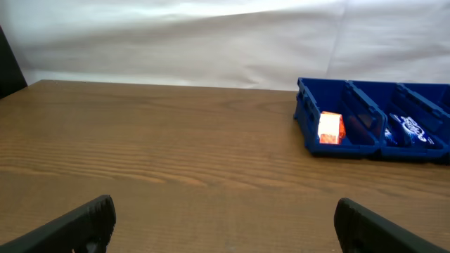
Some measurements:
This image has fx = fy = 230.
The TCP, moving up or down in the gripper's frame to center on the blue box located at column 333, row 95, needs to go 7.7 cm down.
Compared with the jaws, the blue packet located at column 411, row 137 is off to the right.
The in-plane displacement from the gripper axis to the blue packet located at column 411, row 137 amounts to 28.6 cm to the right and 10.0 cm down.
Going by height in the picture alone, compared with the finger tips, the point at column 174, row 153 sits higher.
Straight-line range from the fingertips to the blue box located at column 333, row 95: 44.9 cm.
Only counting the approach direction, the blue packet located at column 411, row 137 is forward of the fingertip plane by 26.0 cm.
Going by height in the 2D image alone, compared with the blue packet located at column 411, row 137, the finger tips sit lower.
